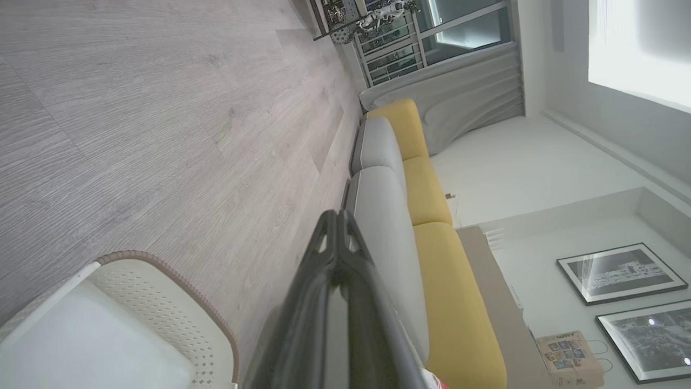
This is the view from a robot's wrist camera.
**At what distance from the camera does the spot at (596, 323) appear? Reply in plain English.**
Roughly 160 cm.

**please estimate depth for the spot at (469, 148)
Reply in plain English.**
Somewhere near 339 cm.

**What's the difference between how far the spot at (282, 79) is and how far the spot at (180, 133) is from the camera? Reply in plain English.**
The spot at (282, 79) is 66 cm farther back.

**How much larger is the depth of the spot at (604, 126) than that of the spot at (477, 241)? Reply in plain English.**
The spot at (604, 126) is farther by 52 cm.

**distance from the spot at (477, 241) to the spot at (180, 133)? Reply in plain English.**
Close to 216 cm.

